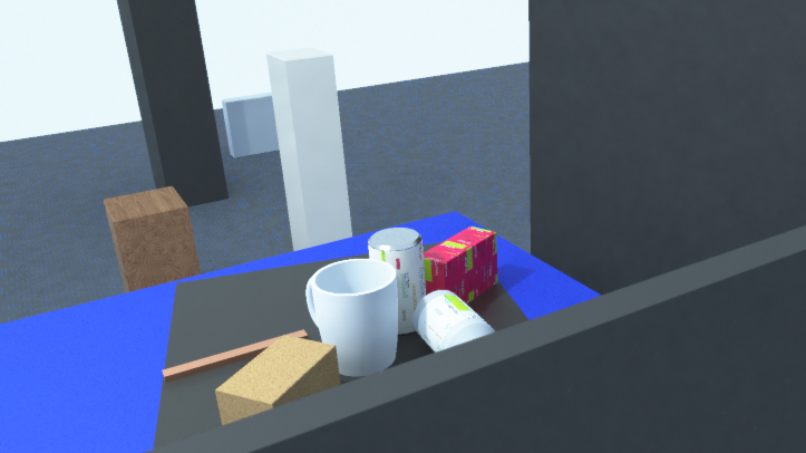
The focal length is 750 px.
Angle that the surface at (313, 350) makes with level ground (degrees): 0
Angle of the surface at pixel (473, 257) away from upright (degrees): 0
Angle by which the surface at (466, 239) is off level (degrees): 0
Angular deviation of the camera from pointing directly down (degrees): 68
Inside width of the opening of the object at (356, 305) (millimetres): 88
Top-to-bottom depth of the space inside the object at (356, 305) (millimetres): 102
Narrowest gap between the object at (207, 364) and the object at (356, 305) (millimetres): 25
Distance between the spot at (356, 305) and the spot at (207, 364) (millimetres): 208
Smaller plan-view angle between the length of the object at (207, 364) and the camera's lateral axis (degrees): 25
